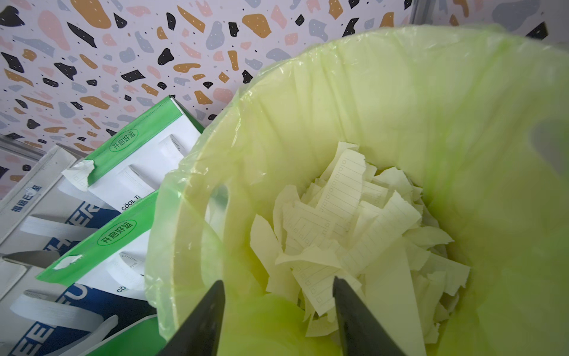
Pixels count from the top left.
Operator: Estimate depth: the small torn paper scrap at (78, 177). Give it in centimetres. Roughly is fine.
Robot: 29 cm, roughly.
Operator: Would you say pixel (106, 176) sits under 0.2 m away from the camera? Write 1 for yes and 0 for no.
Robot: 0
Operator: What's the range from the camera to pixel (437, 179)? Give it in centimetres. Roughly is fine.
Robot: I'd say 23 cm.
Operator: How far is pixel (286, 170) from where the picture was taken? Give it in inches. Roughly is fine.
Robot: Roughly 10 in.
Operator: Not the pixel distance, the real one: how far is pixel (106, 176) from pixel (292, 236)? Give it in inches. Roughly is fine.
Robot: Estimated: 12 in.
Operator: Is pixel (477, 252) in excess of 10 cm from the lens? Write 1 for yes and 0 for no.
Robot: 1
